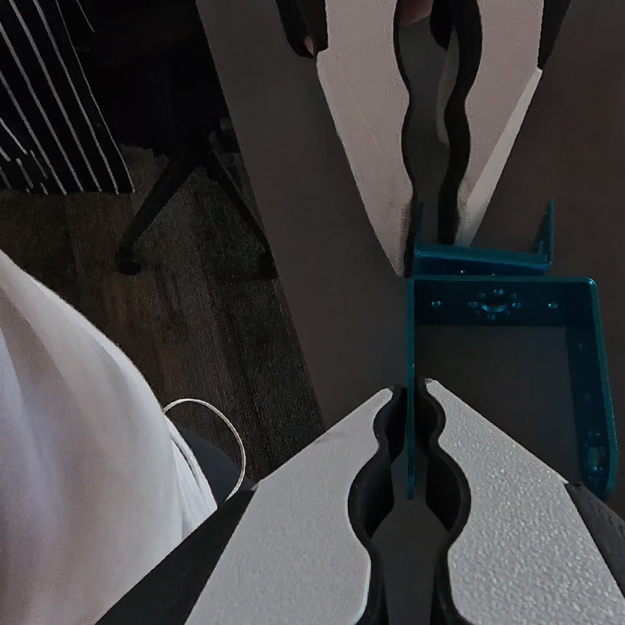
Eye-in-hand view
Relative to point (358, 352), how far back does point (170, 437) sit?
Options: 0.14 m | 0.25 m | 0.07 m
0.07 m
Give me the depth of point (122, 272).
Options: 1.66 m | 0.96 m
1.66 m
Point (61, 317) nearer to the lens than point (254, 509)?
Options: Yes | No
No
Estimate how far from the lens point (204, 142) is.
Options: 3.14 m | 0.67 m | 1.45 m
1.45 m
